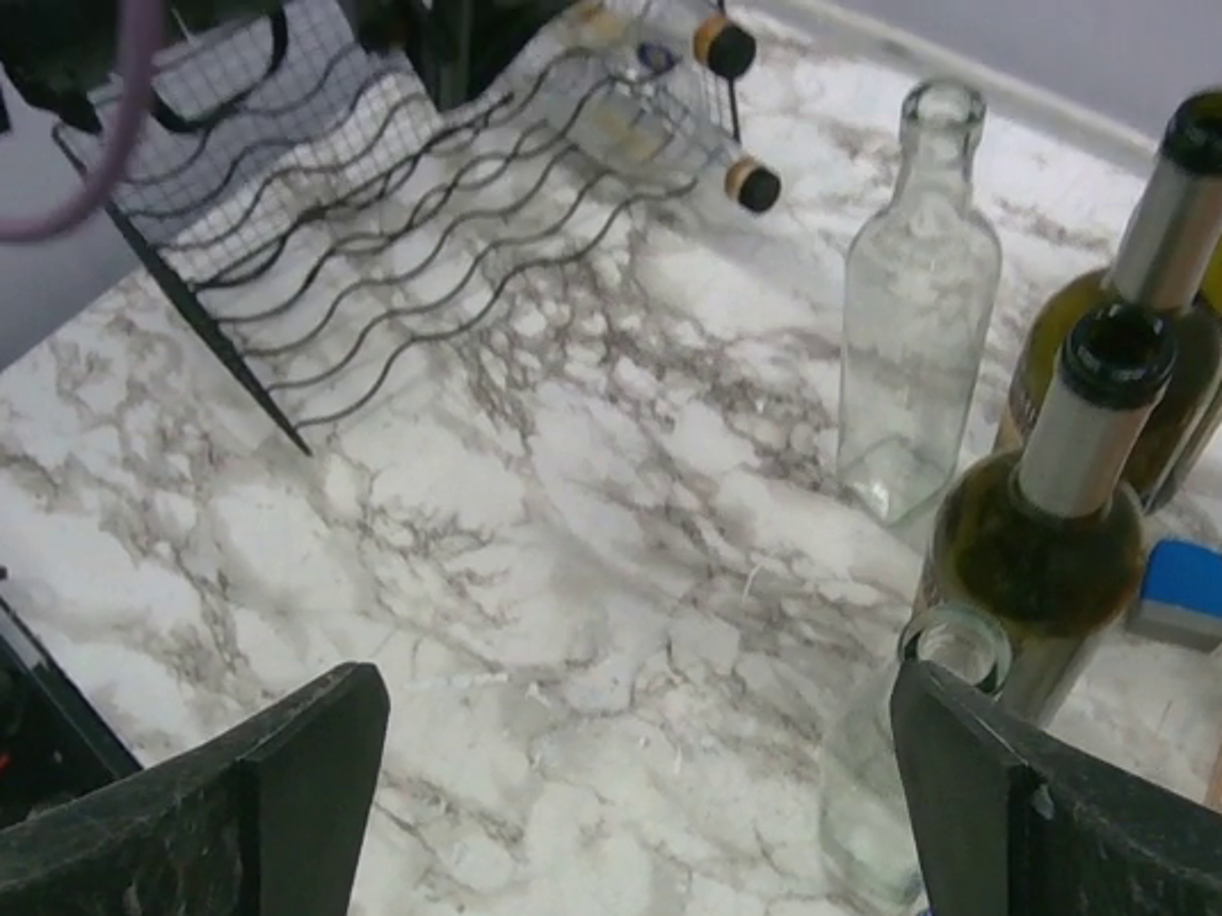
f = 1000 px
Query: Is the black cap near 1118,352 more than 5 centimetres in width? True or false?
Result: False.
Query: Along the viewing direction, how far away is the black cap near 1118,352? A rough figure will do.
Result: ~10 inches.
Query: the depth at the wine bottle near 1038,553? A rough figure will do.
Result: ~13 inches.
